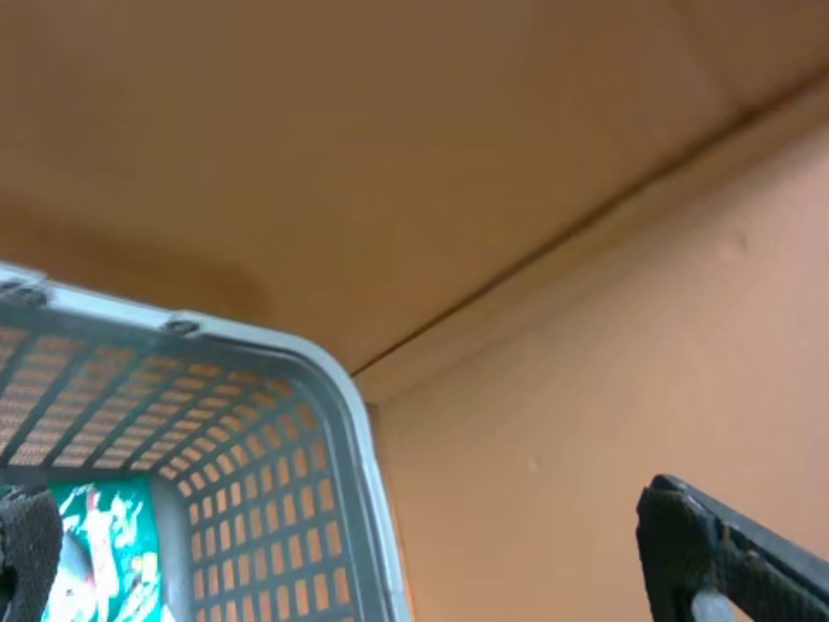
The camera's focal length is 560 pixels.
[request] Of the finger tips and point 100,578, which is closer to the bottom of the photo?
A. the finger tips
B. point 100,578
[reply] B
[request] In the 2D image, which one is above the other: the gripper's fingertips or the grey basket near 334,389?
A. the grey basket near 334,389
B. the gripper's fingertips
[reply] A
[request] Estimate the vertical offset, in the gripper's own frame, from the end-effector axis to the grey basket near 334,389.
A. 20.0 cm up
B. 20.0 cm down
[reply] B
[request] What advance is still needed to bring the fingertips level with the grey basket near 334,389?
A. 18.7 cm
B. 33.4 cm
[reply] B
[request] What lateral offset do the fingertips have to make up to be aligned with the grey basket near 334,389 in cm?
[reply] 1.8 cm left
